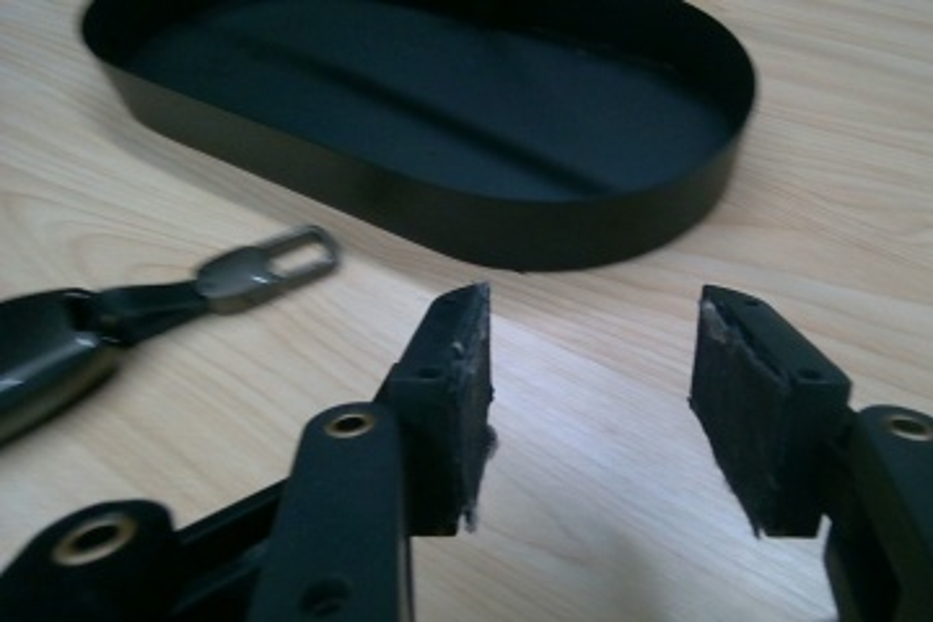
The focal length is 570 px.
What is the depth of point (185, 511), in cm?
13.4
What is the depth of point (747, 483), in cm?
8.3
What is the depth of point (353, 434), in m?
0.068
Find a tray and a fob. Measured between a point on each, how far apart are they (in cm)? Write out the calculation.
Tray: pixel (392, 182), depth: about 17.4 cm
Fob: pixel (53, 351), depth: about 14.6 cm
Offset across the image: about 9.5 cm
Depth offset = 17.4 - 14.6 = 2.8 cm
Total distance = sqrt(offset across the image^2 + depth offset^2) = sqrt(9.5^2 + 2.8^2) = 9.9 cm
